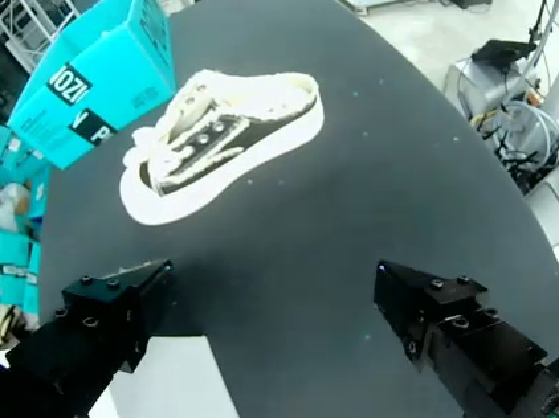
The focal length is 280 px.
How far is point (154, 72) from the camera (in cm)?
38.4
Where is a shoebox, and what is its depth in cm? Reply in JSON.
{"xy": [103, 74], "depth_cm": 34.6}
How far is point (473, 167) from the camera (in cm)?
24.9
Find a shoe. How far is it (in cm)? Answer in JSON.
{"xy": [225, 125], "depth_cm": 24.6}
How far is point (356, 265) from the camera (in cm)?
23.6
